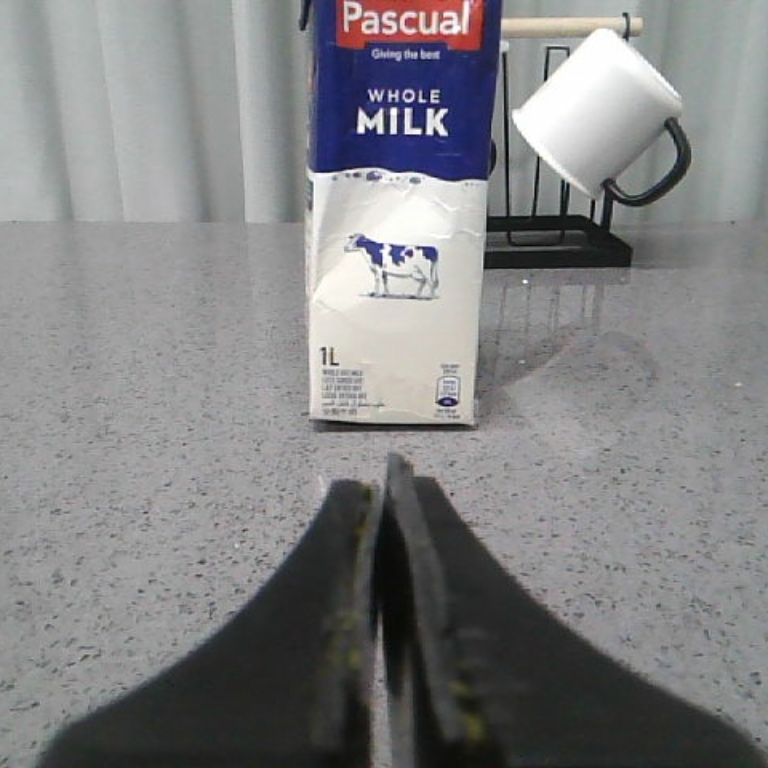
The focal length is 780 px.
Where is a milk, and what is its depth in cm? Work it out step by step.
Pixel: (402, 68)
Edges: (307, 205), (485, 214)
Apparent size = √((485 - 307)² + (214 - 205)²) = 178 px
Real size ≈ 7.1 cm
Depth = focal length · real size / apparent size = 780 · 7.1 / 178 = 31.1 cm
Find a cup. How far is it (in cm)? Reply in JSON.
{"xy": [605, 103], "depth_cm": 53.2}
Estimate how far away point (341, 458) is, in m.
0.330
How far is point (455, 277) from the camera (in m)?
0.323
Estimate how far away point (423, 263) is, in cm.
32.1
